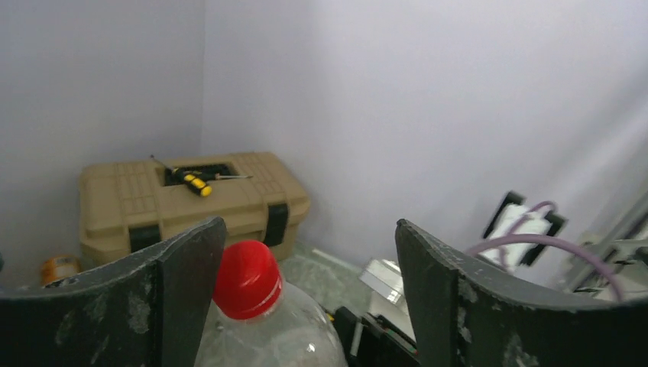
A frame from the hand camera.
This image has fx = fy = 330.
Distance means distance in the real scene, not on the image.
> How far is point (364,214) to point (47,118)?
Somewhere around 693 millimetres.
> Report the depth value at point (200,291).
Point (200,291) sits about 116 millimetres away.
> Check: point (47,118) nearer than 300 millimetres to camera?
no
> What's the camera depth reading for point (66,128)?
I'd estimate 615 millimetres.
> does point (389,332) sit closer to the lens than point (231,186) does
yes
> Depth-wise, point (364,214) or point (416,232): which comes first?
Point (416,232) is in front.
